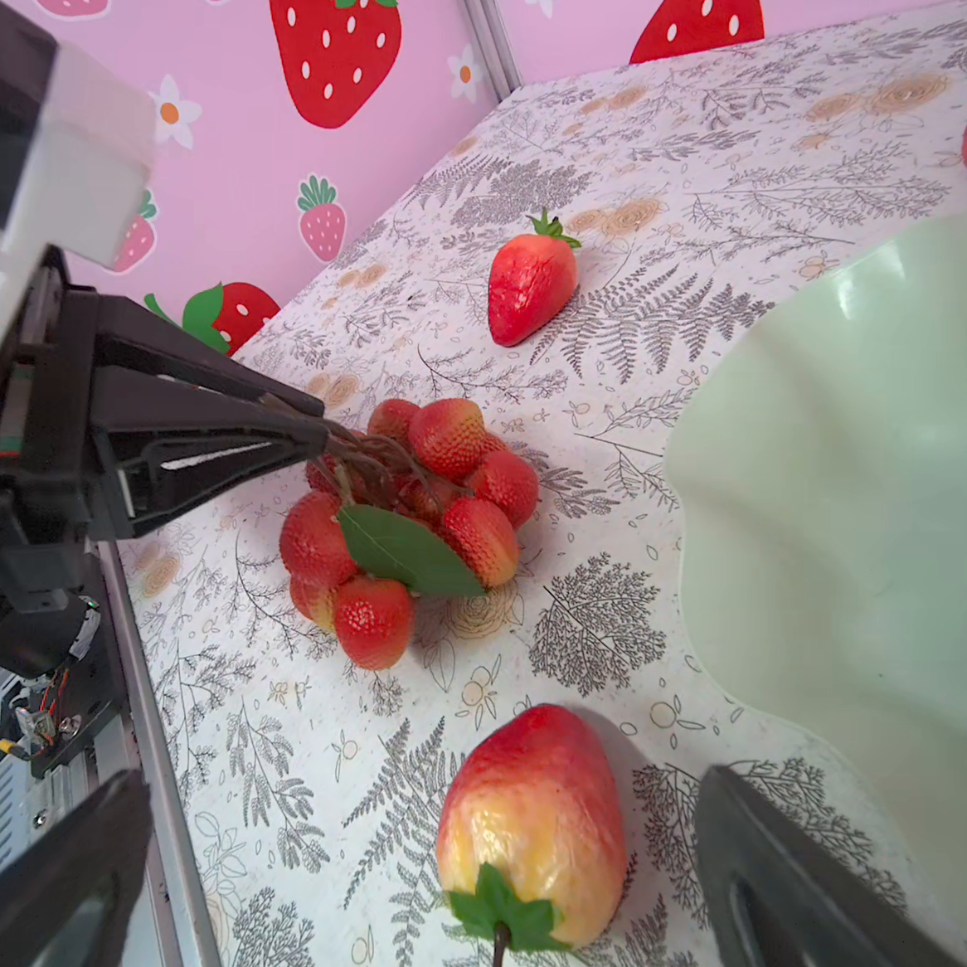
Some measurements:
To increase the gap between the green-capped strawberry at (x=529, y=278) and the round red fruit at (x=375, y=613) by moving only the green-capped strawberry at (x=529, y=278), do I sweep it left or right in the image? right
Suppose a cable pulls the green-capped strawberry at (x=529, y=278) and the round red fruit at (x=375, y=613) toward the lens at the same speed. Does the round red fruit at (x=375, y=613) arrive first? yes
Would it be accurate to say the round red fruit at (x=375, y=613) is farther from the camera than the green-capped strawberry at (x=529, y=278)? no
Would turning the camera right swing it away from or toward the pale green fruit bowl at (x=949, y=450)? toward
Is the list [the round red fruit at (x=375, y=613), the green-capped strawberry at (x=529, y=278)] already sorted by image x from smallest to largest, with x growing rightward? yes
